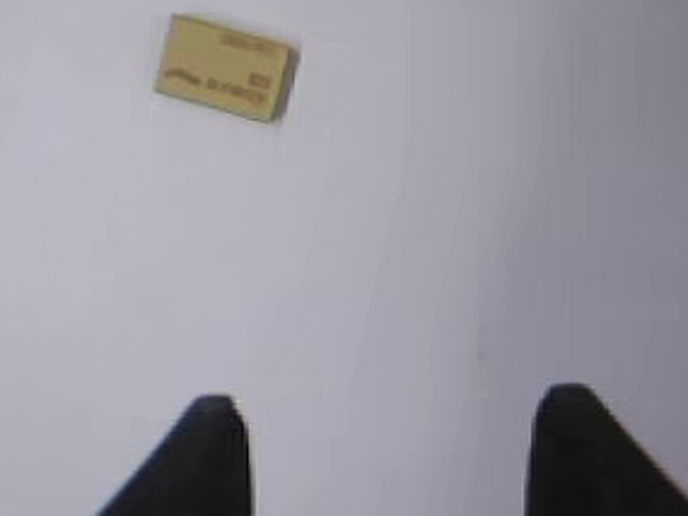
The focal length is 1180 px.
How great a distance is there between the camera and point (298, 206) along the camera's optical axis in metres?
0.323

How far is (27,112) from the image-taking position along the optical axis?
1.045 feet

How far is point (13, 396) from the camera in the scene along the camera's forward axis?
0.332 meters

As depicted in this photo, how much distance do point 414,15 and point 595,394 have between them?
0.117 m

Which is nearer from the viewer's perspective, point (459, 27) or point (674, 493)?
point (674, 493)

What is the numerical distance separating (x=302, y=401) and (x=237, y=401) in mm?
18

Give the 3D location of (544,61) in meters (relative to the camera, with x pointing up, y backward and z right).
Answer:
(0.053, -0.317, 0.054)

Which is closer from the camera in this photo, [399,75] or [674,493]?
[674,493]

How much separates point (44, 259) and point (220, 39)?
0.254 ft

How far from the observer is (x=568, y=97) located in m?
0.318

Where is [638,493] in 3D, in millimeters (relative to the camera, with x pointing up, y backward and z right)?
(-19, -95, 24)

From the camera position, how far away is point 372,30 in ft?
1.034

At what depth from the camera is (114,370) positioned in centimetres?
33.0

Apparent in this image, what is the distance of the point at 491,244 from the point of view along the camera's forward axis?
1.066 ft

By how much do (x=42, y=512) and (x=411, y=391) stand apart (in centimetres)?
10.8

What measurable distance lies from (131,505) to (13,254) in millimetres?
241

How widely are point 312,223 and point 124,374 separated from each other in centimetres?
6.7

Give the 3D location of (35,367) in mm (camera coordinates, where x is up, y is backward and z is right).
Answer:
(-30, -330, -84)

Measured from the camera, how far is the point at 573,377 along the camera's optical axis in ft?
1.086

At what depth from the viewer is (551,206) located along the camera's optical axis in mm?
323
